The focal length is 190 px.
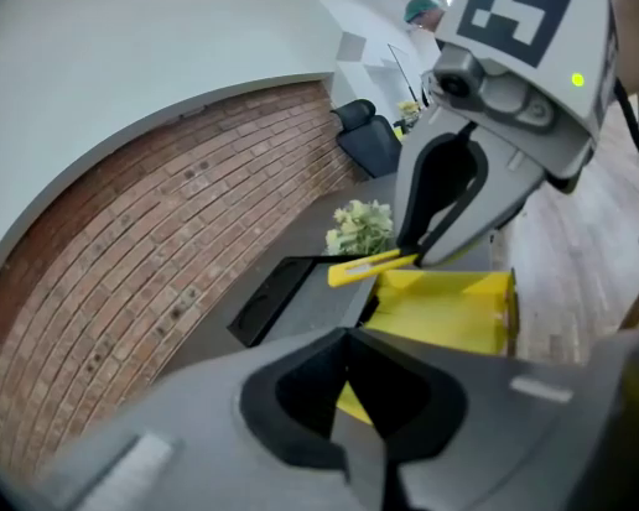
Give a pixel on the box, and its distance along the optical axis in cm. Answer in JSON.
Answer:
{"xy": [452, 308], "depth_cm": 22.0}

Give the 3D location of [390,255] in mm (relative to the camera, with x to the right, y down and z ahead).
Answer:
(52, 1, 132)

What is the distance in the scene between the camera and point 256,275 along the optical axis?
2.278 feet

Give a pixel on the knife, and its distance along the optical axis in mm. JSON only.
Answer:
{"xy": [368, 267], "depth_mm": 123}

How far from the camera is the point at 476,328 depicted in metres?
0.183

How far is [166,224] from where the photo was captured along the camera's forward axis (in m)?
0.594

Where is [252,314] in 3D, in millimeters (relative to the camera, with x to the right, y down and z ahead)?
(-130, 116, 350)

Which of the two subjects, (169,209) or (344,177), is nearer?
(169,209)

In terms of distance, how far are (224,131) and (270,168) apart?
0.278 m

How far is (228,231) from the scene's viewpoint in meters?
0.750

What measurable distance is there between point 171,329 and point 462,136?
0.915 meters

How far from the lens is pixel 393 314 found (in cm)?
26.8

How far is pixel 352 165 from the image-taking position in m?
1.267

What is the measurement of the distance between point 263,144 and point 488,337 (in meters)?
1.047

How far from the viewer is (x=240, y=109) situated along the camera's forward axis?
0.725 m

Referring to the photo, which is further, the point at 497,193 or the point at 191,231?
the point at 191,231

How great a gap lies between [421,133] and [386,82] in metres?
2.529

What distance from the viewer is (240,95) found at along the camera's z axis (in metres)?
0.710
